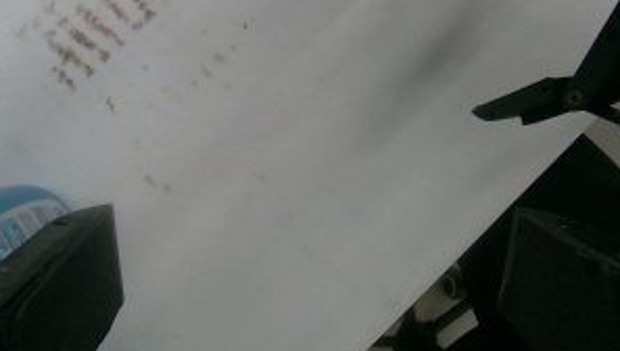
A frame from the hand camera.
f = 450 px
Q: From the camera's point of view, which is nearer: point [97, 97] or point [385, 216]?
A: point [97, 97]
Q: Give me the depth of point [163, 222]. Measure in millimetres. Just the number.
A: 244
Q: From this vantage point, how far off is point [305, 97]? Measure in millimetres. Just the number.
A: 260
Q: How far does point [351, 168] lie from the point of view of this shot? Measure in millimetres. Just the number.
A: 269
